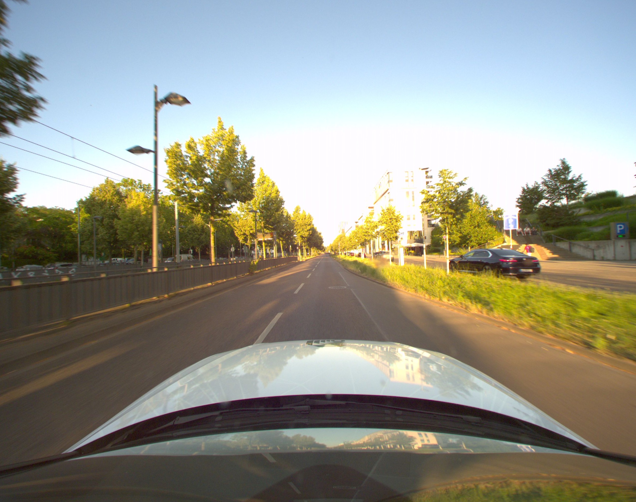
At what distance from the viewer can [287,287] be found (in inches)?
417

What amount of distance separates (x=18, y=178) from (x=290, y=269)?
17545 mm

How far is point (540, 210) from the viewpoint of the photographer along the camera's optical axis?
28046mm

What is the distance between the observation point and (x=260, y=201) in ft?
67.6

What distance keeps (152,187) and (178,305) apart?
3.55 meters

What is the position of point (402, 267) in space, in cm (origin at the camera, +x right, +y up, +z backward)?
(594, -133, -1764)

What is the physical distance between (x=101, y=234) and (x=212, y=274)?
92.0 feet

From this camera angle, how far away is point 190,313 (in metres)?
6.13

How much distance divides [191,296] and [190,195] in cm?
506

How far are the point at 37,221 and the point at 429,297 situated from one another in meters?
57.3

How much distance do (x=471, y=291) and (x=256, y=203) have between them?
59.0ft

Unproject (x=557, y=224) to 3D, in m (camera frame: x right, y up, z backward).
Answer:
(26.41, 2.78, -26.70)

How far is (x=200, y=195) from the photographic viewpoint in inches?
426

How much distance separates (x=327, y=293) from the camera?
8696mm

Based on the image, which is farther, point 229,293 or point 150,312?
point 229,293

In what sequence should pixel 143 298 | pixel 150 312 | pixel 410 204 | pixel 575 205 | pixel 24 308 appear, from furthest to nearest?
pixel 410 204 → pixel 575 205 → pixel 143 298 → pixel 150 312 → pixel 24 308

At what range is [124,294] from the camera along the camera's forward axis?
19.2ft

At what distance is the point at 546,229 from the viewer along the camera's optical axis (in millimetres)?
27635

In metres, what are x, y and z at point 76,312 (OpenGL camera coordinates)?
(-4.90, -1.24, -4.73)

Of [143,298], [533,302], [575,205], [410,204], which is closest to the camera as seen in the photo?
[533,302]

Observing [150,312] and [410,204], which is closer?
[150,312]

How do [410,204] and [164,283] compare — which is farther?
[410,204]

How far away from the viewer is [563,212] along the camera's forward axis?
25963 millimetres
